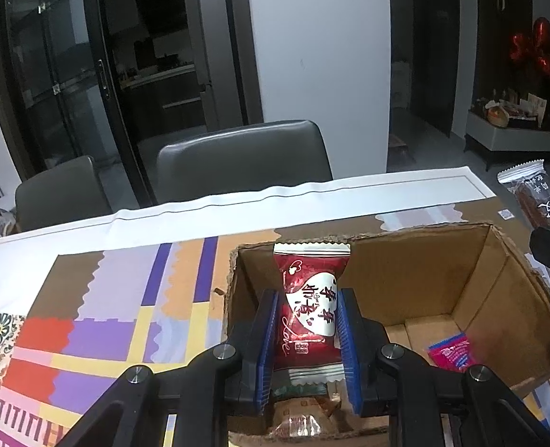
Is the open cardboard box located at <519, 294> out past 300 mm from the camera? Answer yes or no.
no
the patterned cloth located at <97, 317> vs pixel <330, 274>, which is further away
The patterned cloth located at <97, 317> is more distant.
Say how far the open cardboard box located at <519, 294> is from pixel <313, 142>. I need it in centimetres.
Approximately 49.6 cm.
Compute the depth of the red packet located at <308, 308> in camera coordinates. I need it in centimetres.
Approximately 10.7 cm.
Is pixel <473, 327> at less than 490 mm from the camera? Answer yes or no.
yes
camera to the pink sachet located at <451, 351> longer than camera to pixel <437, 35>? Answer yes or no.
no
